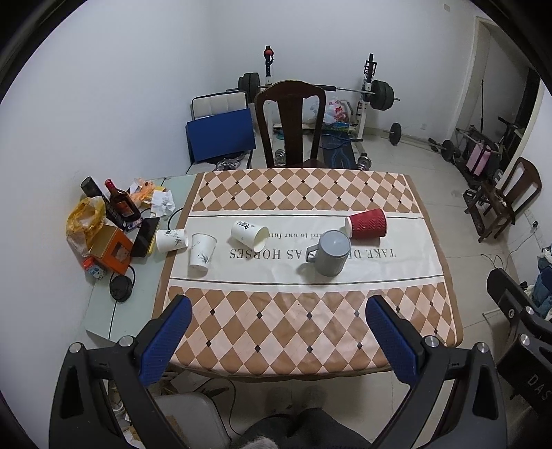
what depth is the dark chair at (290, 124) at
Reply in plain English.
The camera is 1.110 metres from the dark chair at (290, 124).

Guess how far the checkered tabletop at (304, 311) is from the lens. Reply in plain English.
Looks like 0.485 metres.

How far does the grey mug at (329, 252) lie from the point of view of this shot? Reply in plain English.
Somewhere near 0.463 metres.

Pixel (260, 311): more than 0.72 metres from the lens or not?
No

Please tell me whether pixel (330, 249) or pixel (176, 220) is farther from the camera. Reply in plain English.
That's pixel (176, 220).

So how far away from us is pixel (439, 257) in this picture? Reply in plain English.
Maybe 0.540 metres.

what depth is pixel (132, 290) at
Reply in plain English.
About 0.519 metres from the camera.

